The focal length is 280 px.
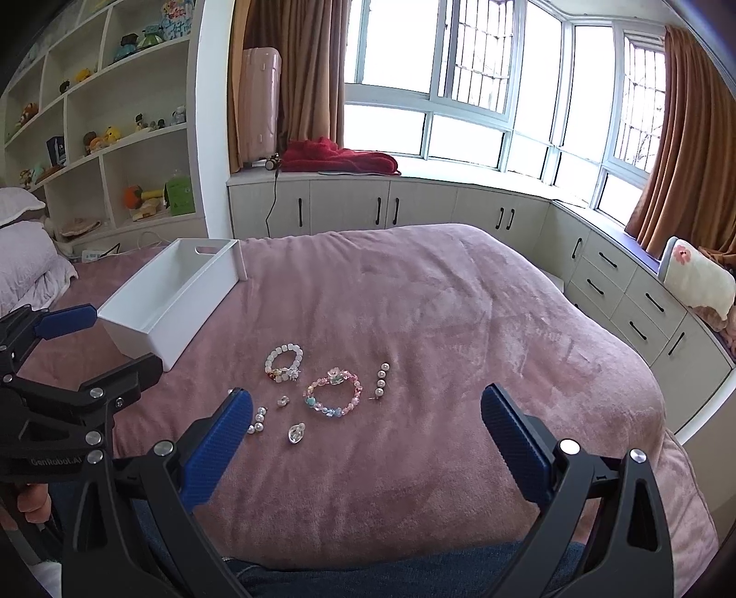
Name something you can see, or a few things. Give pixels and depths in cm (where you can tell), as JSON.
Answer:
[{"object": "pastel bead bracelet", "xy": [331, 392]}, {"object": "empty white bin", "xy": [175, 294]}, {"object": "pillow", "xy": [22, 266]}, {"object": "pearl bar", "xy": [381, 381], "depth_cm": 39.4}, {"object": "white bead bracelet", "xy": [283, 363]}]

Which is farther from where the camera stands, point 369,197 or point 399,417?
point 369,197

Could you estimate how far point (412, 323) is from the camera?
1.619ft

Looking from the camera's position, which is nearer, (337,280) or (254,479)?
(254,479)

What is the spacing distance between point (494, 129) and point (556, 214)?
856 mm

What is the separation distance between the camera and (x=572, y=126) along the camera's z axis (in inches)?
59.76

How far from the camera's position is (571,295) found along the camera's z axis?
1.320 meters

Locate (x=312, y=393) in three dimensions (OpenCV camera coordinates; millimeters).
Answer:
(-78, 122, 376)

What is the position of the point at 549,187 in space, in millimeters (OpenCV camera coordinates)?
(1431, -933, 1748)

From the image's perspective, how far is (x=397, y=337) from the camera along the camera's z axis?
46.6 cm

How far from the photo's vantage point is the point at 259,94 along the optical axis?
93.0 centimetres

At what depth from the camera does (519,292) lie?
1.826ft

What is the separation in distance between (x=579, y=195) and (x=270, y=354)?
2.446 m

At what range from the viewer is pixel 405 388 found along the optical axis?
15.15 inches

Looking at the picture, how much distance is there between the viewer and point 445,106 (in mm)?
1473

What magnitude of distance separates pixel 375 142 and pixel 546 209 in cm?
116.2

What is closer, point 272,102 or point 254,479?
point 254,479

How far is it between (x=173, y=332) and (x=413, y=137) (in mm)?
1824
